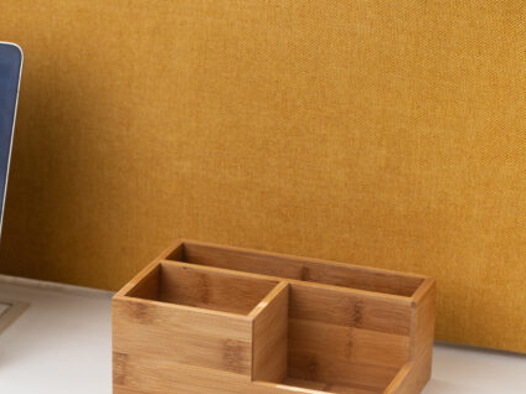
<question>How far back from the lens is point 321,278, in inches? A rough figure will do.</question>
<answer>51 inches.</answer>
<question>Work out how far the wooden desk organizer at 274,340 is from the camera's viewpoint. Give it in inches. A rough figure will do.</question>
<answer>48 inches.</answer>
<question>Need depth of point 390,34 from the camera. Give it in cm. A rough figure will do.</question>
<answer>127 centimetres.</answer>
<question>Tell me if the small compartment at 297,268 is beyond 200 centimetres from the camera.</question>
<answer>No.</answer>
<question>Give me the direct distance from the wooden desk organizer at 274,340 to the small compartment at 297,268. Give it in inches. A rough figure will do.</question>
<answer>3 inches.</answer>
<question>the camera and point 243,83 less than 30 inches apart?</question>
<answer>No.</answer>
